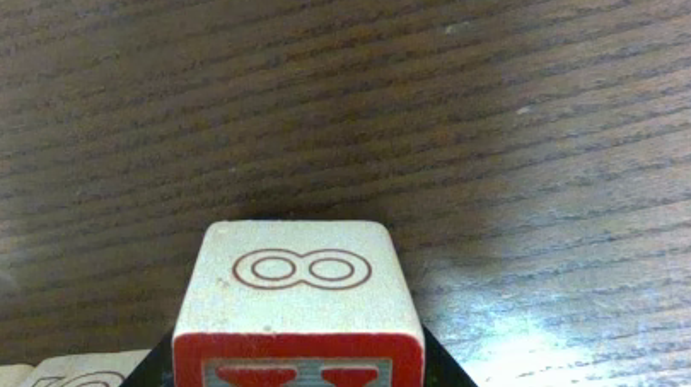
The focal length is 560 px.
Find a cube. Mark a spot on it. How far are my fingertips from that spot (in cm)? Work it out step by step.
Where the fingertips would meet: pixel (281, 354), depth ≈ 9.5 cm
Cube: pixel (301, 331), depth ≈ 6.6 cm
Ahead = object depth - fingertip depth = 6.6 - 9.5 = -2.9 cm
Right of the fingertips ≈ 0.3 cm
Down from the fingertips ≈ -1.3 cm
Straight-line distance = sqrt(ahead^2 + right^2 + down^2) = sqrt((-2.9)^2 + 0.3^2 + (-1.3)^2) = 3.2 cm
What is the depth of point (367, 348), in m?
0.066
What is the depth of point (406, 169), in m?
0.096
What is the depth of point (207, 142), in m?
0.099
